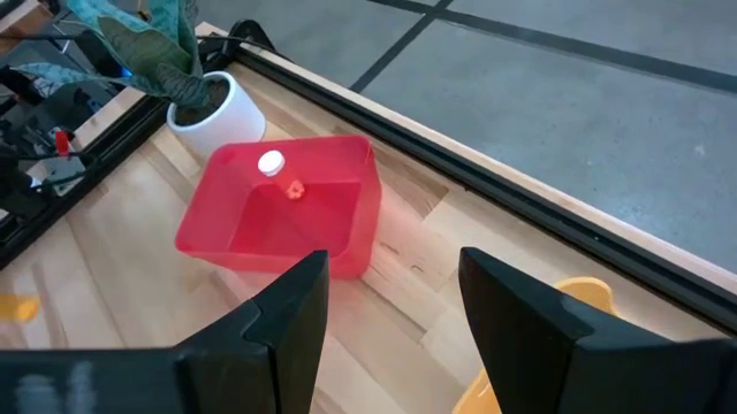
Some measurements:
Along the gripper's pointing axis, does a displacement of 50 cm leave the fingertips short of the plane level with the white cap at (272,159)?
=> no
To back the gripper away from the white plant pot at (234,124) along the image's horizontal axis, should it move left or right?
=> right
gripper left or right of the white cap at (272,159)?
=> right
